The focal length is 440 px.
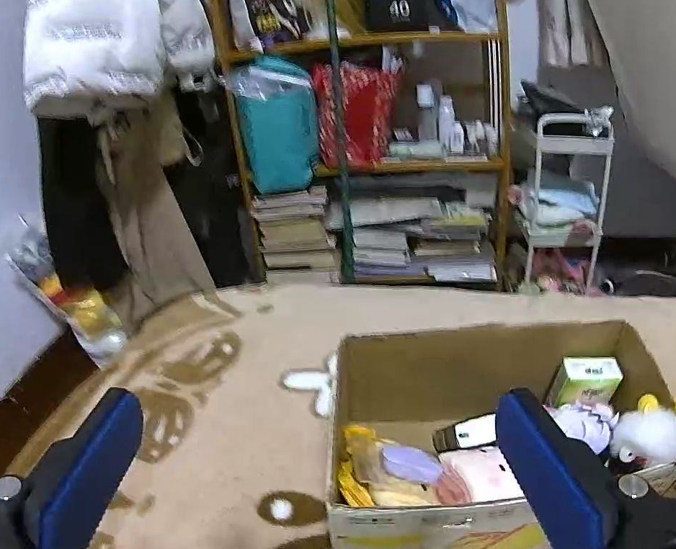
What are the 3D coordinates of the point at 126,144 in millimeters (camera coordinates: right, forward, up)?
(-506, 951, 312)

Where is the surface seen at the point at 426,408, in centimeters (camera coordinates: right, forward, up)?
(7.7, 37.0, -11.7)

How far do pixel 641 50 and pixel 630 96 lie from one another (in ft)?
0.55

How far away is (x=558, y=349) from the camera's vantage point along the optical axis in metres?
0.33

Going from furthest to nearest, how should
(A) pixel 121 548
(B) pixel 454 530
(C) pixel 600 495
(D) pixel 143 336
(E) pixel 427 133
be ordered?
(E) pixel 427 133
(D) pixel 143 336
(A) pixel 121 548
(B) pixel 454 530
(C) pixel 600 495

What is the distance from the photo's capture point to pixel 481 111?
1.19 metres

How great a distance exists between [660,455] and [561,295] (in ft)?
1.20

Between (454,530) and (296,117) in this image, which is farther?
(296,117)

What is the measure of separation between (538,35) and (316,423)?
1256mm

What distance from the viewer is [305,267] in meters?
1.23

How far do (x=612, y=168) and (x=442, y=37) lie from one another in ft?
2.54

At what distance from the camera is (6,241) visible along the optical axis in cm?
93.3

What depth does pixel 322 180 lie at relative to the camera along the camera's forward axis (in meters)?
1.15

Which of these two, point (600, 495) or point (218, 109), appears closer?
point (600, 495)

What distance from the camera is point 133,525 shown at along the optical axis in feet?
1.01

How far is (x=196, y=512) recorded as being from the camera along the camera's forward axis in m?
0.32

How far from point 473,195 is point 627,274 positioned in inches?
23.91

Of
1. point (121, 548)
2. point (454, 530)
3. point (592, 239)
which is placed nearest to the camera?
point (454, 530)

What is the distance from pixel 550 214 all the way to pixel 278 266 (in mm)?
733

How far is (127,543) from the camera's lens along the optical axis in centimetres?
29.1

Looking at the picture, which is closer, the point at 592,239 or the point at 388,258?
the point at 592,239

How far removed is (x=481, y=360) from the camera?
13.32 inches

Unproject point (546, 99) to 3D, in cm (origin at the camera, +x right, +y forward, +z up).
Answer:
(46.1, 84.6, 38.1)
